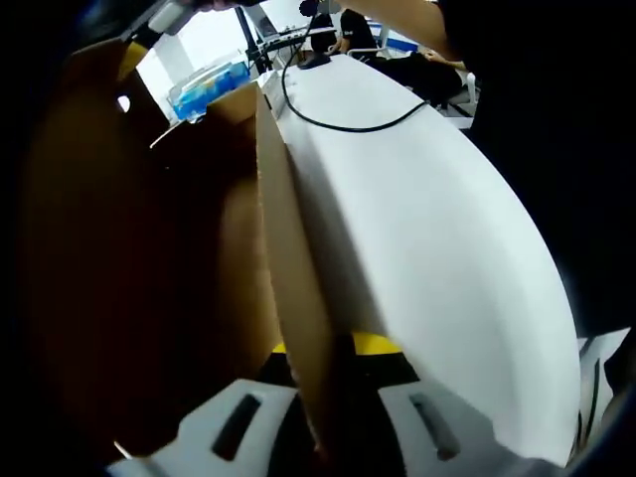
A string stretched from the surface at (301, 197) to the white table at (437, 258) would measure 13 centimetres.
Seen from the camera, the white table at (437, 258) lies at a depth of 14 centimetres.
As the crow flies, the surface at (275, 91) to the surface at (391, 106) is 19 centimetres.
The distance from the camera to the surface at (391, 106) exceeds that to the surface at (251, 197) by 5 centimetres.
